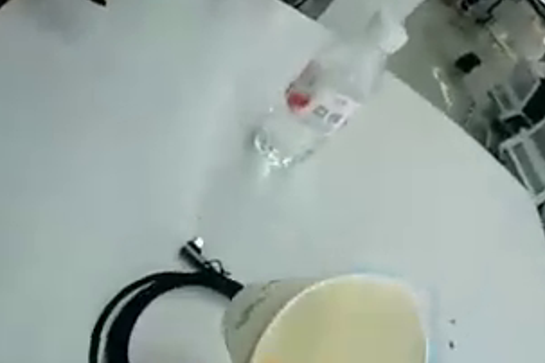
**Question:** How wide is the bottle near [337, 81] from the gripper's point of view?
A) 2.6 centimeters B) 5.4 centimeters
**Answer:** B

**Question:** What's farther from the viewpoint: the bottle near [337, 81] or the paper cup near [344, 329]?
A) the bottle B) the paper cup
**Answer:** A

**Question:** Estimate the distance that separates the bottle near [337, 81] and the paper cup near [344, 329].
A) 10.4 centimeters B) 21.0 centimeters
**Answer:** B

